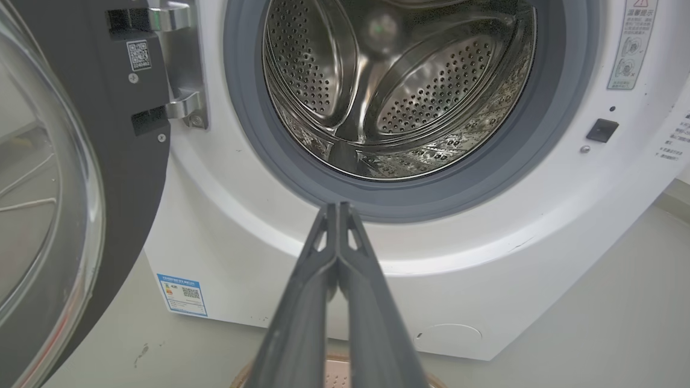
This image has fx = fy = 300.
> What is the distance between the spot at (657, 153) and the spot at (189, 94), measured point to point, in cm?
46.4 cm
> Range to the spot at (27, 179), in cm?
18.0 cm
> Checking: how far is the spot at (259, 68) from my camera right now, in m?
0.300 m
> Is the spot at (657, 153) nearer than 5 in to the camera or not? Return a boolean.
False
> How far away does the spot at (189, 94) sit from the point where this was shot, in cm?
29.1 cm
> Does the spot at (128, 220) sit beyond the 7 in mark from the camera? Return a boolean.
True
